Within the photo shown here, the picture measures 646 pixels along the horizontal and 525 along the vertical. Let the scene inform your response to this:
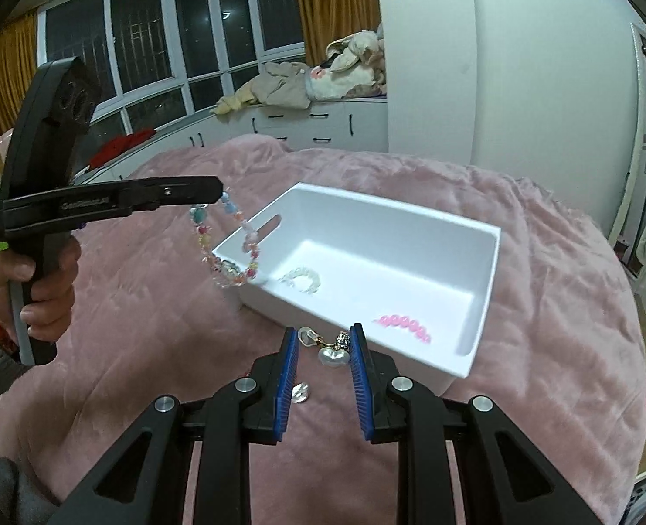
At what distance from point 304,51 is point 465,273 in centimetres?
232.9

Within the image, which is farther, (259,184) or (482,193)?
(259,184)

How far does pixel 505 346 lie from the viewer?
0.778 feet

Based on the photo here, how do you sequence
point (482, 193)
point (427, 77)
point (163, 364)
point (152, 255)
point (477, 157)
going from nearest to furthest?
point (163, 364) < point (152, 255) < point (482, 193) < point (427, 77) < point (477, 157)

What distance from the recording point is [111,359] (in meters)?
0.276

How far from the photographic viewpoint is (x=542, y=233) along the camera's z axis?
34.9 cm

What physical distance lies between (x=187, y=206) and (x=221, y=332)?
0.369m

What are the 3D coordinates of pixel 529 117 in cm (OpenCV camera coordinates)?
(84.2, -59.4, 72.4)

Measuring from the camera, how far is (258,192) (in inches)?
21.53

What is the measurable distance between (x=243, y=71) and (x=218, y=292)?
9.230 ft

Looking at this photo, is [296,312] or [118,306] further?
[118,306]

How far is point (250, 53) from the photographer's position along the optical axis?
2009 millimetres

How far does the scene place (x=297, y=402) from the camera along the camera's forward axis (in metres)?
0.245

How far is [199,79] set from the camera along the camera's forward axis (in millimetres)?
2052

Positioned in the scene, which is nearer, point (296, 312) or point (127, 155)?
point (296, 312)

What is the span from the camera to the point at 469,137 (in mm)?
901

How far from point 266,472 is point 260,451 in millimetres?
23

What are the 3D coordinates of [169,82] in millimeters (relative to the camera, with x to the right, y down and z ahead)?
(-1443, -1700, 1787)

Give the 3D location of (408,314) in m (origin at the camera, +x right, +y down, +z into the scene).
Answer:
(0.103, 0.063, 0.310)

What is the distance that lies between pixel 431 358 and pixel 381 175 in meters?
0.467

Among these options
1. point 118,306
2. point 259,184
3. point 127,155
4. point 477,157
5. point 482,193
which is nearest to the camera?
point 118,306

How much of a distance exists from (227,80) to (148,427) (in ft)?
10.427

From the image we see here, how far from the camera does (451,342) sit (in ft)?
0.890
